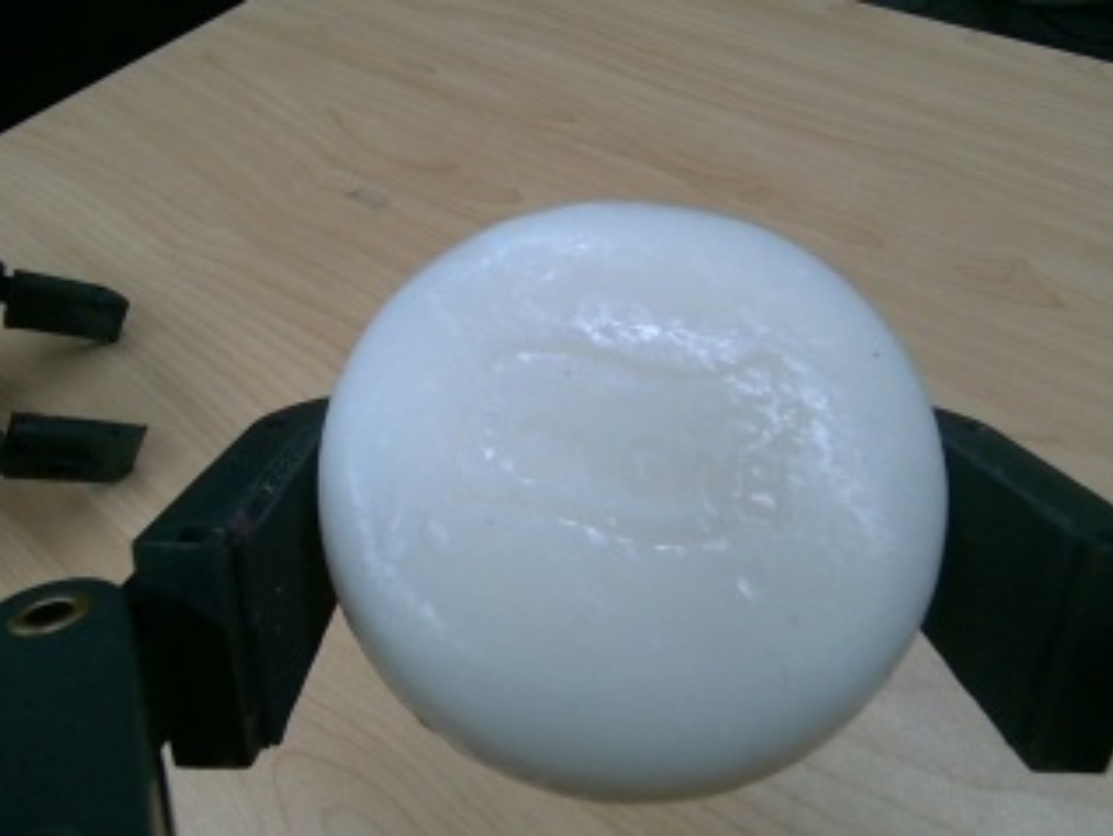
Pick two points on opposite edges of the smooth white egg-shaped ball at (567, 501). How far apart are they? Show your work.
Actual size ≈ 6.1 cm
Opposite edges: (323, 501), (943, 501)
Apparent size = 943 - 323 = 620 px
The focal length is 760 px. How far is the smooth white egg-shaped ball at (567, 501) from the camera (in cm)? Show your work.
Depth = focal length * actual size / apparent size = 760 * 6.1 / 620 = 7.5 cm
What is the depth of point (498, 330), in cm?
7.8
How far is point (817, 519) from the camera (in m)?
0.07
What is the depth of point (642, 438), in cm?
7.3
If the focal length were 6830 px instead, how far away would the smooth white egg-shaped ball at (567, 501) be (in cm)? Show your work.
Depth = focal length * actual size / apparent size = 6830 * 6.1 / 620 = 67.2 cm
